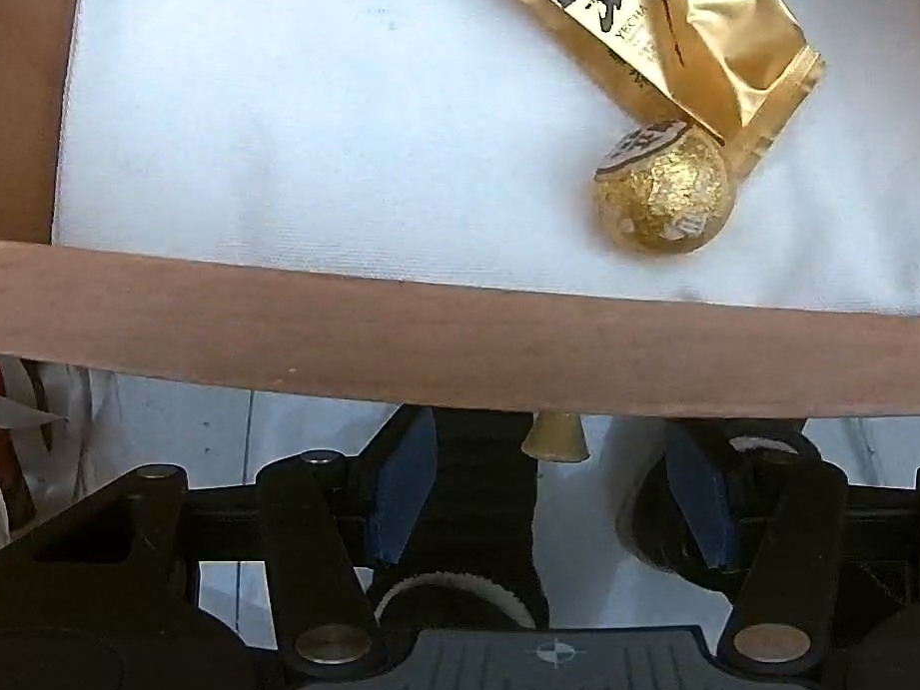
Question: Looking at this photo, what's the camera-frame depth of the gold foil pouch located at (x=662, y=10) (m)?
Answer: 0.209

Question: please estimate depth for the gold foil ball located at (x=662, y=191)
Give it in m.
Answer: 0.202

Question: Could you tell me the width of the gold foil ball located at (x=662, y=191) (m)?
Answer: 0.039

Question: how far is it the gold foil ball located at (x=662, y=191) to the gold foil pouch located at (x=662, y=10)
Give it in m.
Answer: 0.054

